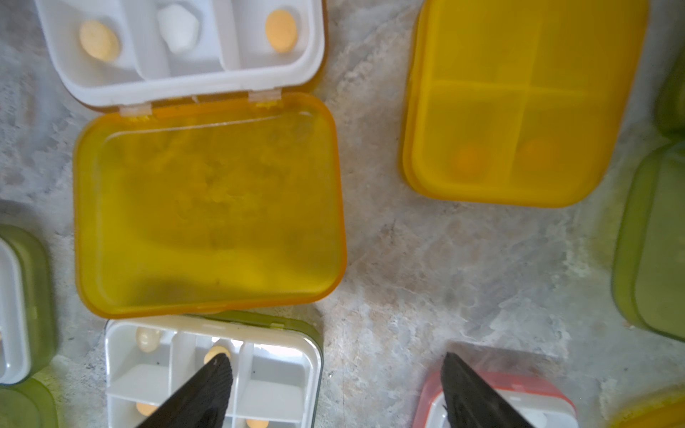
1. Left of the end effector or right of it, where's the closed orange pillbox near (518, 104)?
right
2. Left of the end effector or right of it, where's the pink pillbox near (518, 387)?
right
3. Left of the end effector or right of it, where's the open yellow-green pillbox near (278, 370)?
left
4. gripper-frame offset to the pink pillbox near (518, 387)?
The TCP reaches the pink pillbox near (518, 387) after a tool-frame translation of 9.1 cm to the right, 3.0 cm down and 1.1 cm forward.
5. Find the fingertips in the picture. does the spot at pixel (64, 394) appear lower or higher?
In the picture, the spot at pixel (64, 394) appears lower than the fingertips.
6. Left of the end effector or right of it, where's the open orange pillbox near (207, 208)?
left
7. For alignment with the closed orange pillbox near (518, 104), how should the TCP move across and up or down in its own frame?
You'd move 6.7 cm to the right and 8.6 cm up.
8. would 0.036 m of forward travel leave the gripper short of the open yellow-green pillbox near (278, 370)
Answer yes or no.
no
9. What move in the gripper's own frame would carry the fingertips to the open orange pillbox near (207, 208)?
In the end effector's own frame, reaching the open orange pillbox near (207, 208) takes a move of 5.6 cm to the left, 4.7 cm up and 3.5 cm forward.
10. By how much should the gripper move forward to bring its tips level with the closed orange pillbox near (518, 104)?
About 3.5 cm along the axis.
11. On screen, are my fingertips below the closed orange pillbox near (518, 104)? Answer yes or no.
Yes.
